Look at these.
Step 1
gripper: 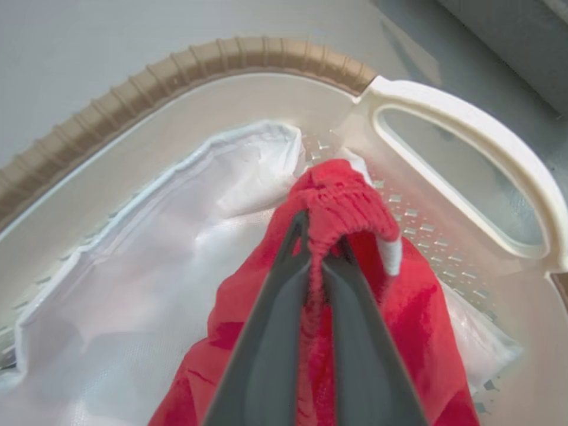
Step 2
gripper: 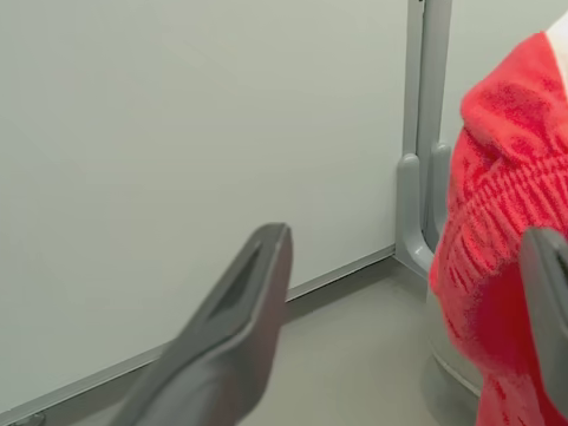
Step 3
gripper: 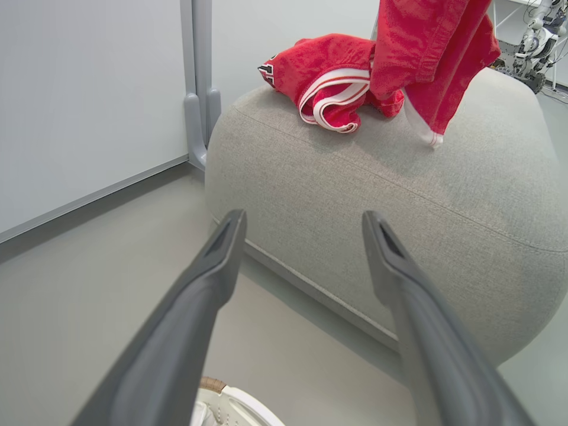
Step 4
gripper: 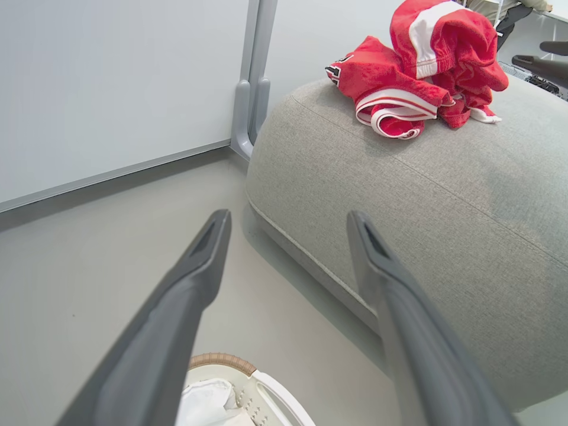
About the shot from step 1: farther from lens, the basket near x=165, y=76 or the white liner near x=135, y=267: The white liner
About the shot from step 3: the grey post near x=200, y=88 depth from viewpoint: 70 cm
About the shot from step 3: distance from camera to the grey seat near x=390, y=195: 35 cm
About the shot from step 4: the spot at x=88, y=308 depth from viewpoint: 46 cm
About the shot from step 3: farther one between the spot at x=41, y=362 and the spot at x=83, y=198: The spot at x=83, y=198
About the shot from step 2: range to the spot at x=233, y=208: 75 cm
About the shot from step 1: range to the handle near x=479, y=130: 9 cm
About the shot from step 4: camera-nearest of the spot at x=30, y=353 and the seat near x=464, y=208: The seat near x=464, y=208
